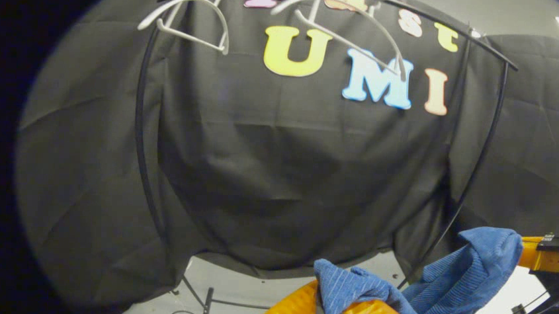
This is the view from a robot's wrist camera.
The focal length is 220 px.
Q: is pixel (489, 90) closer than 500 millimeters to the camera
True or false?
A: false
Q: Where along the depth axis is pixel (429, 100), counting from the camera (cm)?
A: 94.5 centimeters
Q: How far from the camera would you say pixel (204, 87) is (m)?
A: 0.868 meters
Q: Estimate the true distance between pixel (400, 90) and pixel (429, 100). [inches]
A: 8.6 inches
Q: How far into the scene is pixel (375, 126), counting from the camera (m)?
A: 0.979 meters
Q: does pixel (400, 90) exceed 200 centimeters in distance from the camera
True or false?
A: false
